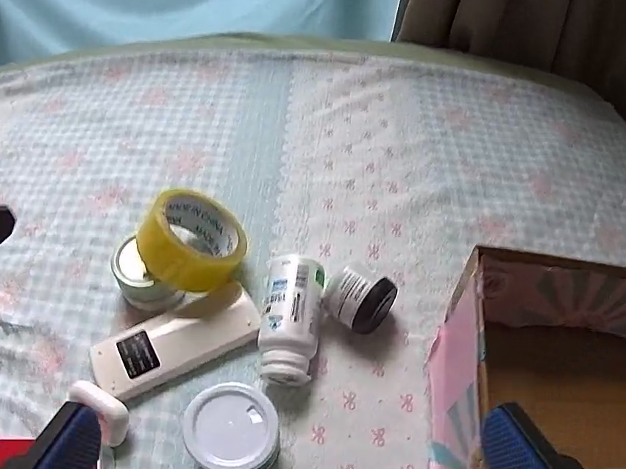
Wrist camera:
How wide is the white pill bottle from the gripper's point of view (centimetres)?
4.7 cm
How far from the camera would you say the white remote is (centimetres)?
37.8 cm
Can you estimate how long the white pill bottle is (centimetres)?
11.0 cm
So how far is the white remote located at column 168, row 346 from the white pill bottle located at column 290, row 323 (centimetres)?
10.9 cm
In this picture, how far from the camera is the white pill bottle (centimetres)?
36.0 cm
